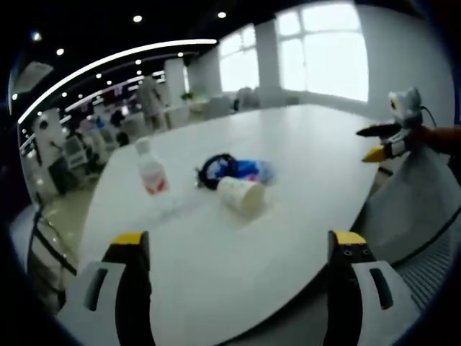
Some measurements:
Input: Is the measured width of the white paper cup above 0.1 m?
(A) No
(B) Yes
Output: A
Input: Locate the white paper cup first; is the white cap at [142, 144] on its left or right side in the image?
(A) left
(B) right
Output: A
